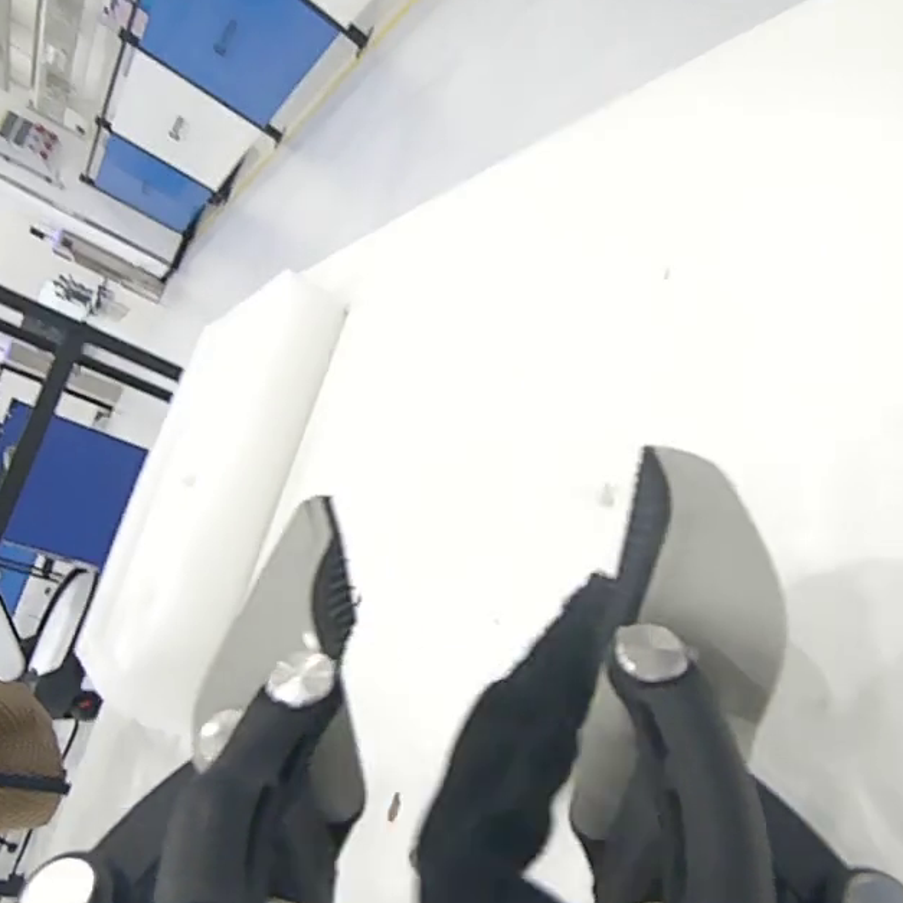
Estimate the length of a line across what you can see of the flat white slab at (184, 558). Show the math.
Actual size ≈ 29.3 cm
Edge pixels: (123, 715), (296, 274)
Apparent size = √((296 − 123)² + (715 − 274)²) = 474 px
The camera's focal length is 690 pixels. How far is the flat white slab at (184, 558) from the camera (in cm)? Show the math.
Depth = focal length × actual size / apparent size = 690 × 29.3 / 474 = 42.7 cm
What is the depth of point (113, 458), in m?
2.297
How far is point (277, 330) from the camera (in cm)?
43.8
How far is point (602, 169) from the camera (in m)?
0.289
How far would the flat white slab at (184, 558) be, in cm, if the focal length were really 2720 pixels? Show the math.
Depth = focal length × actual size / apparent size = 2720 × 29.3 / 474 = 168.1 cm
